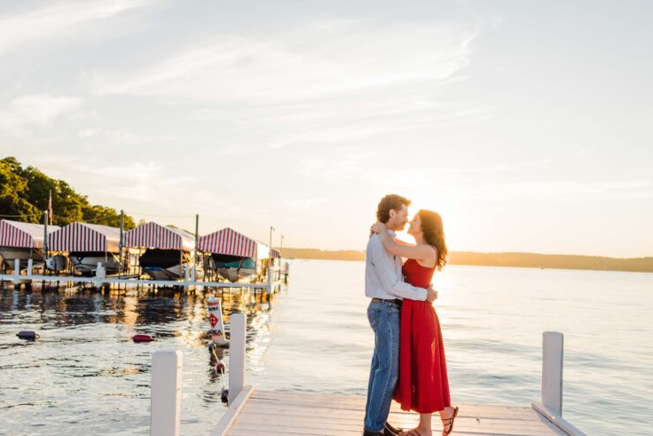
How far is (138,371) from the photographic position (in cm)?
1375

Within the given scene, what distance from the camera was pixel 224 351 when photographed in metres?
16.8

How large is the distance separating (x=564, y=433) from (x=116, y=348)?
44.1ft

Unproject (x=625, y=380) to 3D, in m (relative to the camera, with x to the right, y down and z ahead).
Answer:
(8.66, 4.73, 18.08)

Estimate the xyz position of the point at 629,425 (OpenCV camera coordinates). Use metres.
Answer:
(6.19, 4.26, 12.71)

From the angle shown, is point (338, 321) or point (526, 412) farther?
point (338, 321)

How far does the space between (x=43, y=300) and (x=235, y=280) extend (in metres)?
15.0

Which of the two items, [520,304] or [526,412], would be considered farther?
[520,304]

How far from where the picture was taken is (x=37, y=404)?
405 inches

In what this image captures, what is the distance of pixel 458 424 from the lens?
6656mm

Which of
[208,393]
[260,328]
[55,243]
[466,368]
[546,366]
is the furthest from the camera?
[55,243]

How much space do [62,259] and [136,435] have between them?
43789 millimetres

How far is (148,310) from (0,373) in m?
15.9

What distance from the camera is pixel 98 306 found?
28688 mm

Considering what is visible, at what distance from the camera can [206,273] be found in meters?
44.2

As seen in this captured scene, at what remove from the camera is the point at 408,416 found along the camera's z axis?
7012 mm

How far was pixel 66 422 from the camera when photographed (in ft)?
30.8

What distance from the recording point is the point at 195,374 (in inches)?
549

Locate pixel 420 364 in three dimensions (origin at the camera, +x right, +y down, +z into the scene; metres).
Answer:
(0.86, 1.35, 5.67)

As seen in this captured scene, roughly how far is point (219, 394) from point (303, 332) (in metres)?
13.0

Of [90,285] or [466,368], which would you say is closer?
[466,368]

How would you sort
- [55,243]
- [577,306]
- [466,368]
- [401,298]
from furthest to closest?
[577,306], [55,243], [466,368], [401,298]

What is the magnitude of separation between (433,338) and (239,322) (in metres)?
2.42
